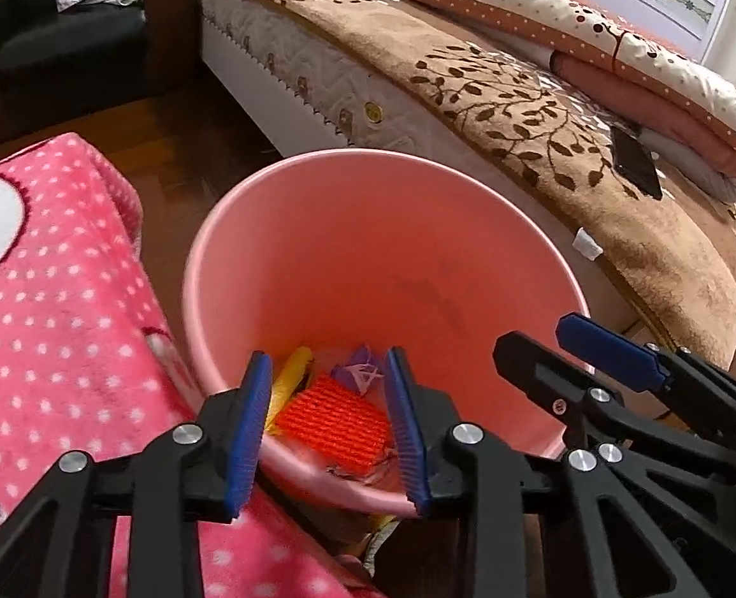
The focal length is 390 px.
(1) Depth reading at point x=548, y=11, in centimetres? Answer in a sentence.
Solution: The distance from the camera to point x=548, y=11 comes out to 45.9 cm.
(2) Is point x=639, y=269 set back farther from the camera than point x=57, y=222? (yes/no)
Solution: yes
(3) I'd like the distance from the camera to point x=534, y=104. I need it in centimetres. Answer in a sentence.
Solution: Judging by eye, point x=534, y=104 is 42.7 cm from the camera.
